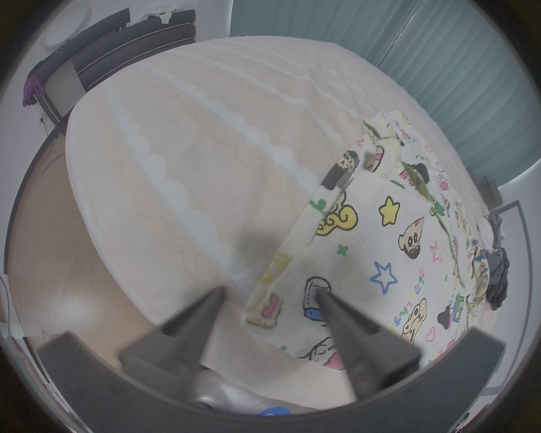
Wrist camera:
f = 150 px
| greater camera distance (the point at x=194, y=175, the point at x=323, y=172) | The point at x=323, y=172. |
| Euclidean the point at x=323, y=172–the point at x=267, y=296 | 3.8 in. |
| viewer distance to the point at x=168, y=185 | 3.3 in. |
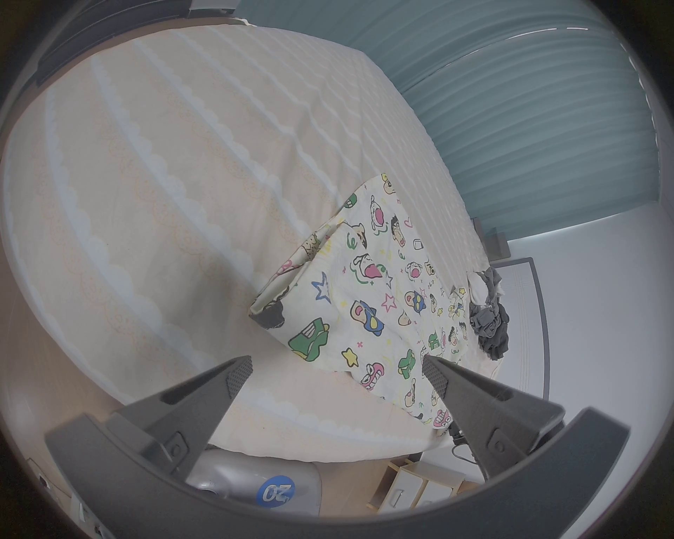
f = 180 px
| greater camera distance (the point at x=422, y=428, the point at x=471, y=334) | The point at x=471, y=334. |
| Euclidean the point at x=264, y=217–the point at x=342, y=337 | 5.6 in. |
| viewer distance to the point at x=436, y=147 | 44.4 in. |
